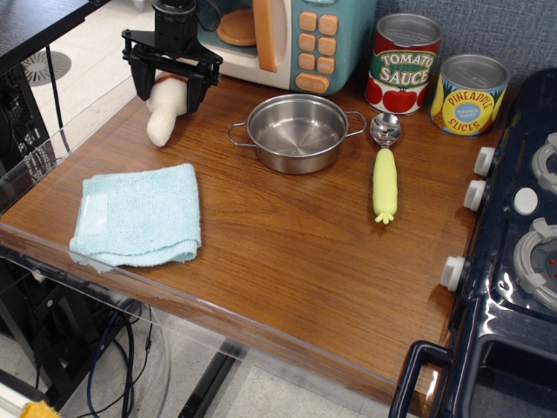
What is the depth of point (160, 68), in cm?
53.1
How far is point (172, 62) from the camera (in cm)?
52.9
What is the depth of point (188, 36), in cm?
50.9
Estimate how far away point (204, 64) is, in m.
0.523
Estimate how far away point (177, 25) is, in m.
0.485
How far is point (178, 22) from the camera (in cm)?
48.3
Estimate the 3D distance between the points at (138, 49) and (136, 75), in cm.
2.6
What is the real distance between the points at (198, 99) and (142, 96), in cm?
6.3
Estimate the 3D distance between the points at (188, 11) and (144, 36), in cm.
6.6
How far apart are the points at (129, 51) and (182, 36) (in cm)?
6.8
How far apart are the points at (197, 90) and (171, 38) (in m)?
0.055
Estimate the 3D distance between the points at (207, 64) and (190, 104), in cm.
4.6
